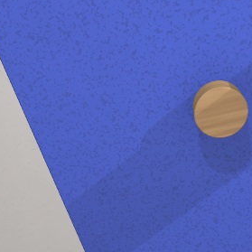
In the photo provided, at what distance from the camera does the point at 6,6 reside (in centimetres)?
28.6

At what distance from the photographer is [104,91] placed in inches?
11.72

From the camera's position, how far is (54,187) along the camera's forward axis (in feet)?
4.099

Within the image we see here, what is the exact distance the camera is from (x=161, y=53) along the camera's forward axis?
280 mm

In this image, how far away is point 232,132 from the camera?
0.268 m

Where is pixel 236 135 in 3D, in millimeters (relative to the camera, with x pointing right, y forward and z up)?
(95, 294, -9)

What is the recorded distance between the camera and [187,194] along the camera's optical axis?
31.9 centimetres

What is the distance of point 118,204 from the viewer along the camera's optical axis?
33.3cm

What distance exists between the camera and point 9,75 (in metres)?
0.305

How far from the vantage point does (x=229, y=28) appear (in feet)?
0.876
